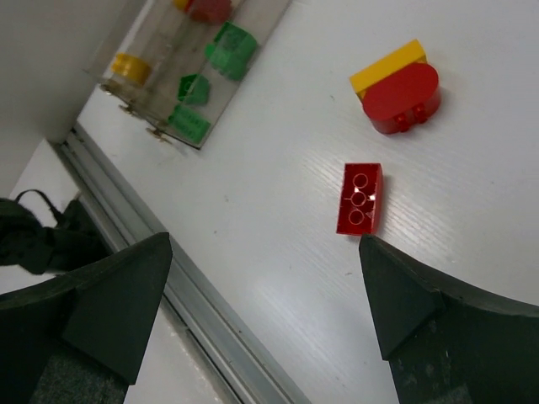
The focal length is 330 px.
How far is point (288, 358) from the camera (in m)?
0.305
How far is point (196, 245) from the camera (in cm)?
39.0
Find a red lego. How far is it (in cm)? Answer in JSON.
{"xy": [360, 208], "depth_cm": 28.2}
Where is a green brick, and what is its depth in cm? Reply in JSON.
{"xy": [184, 119], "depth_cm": 38.0}
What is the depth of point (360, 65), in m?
0.334
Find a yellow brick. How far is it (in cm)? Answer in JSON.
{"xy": [413, 52], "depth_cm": 27.6}
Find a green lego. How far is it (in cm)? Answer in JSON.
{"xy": [232, 48], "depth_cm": 37.6}
